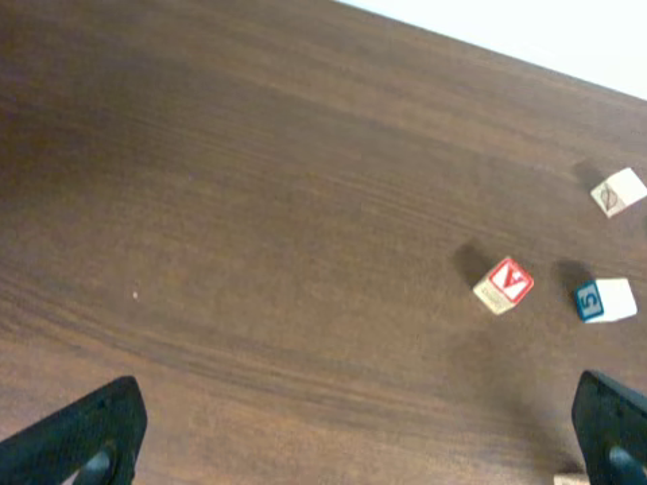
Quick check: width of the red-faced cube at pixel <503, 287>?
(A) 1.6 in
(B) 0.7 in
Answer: A
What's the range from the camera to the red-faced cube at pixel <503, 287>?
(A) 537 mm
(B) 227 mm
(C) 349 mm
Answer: C
